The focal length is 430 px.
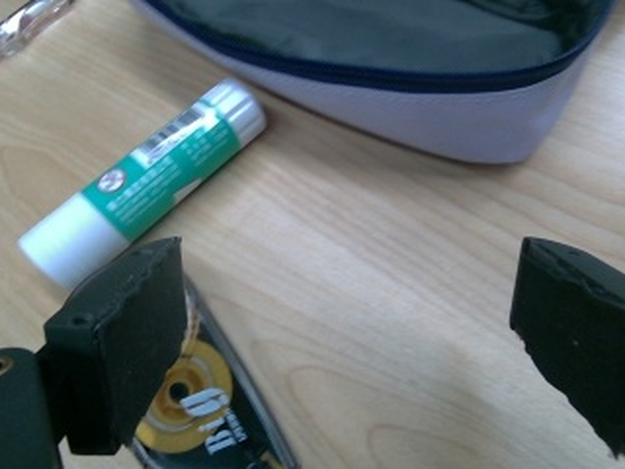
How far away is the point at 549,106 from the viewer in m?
0.139

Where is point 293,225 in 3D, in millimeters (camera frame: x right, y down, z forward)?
(-7, -3, 159)

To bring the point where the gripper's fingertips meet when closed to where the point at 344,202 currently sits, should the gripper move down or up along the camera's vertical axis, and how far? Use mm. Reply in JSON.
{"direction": "up", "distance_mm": 19}

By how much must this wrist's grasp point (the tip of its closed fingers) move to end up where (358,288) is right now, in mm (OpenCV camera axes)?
(6, 12, 32)

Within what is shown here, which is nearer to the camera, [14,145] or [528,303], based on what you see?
[528,303]

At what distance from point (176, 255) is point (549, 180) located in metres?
0.135

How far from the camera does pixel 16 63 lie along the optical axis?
230 mm

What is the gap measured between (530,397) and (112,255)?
0.144 m

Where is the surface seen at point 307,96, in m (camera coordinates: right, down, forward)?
(-0.002, -0.050, 0.155)

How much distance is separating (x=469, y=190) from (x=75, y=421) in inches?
5.50

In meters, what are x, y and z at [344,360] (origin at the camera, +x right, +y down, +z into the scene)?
(0.010, 0.040, 0.133)

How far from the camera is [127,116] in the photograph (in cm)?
19.9

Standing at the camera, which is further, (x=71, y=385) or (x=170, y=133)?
(x=170, y=133)

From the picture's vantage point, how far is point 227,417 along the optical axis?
118mm

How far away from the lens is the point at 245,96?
0.162m

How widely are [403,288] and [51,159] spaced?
0.165 metres

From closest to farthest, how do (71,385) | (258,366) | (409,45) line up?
1. (71,385)
2. (258,366)
3. (409,45)

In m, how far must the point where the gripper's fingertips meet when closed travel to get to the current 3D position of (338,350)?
0.038

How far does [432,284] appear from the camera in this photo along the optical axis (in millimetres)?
142

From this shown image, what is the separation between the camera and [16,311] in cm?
15.6

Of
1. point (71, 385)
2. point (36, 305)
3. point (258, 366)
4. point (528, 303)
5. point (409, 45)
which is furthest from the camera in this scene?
point (409, 45)

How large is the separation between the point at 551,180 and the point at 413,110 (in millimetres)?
61

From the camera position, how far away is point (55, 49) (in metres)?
0.231

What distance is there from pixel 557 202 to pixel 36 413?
0.160m

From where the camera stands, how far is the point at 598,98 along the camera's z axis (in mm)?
171

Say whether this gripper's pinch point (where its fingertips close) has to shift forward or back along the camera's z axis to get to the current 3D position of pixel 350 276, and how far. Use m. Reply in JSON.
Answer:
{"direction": "forward", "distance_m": 0.034}
